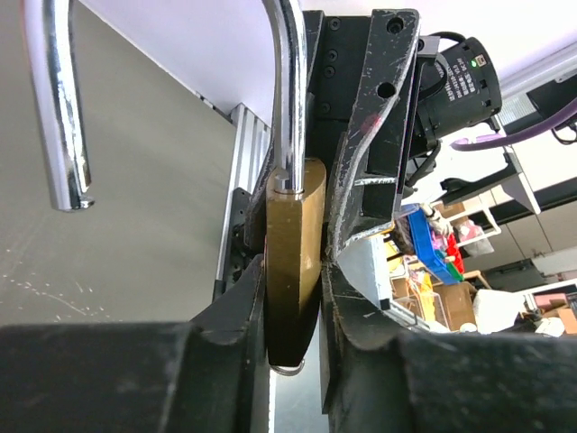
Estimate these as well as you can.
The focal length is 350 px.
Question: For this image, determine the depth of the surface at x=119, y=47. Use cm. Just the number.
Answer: 52.6

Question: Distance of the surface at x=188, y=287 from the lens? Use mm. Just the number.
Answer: 468

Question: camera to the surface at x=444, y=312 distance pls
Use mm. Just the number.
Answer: 2991

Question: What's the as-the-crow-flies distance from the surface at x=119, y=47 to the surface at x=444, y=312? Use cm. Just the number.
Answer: 310.3

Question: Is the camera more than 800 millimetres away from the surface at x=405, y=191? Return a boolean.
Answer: false

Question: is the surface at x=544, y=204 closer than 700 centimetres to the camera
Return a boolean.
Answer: true

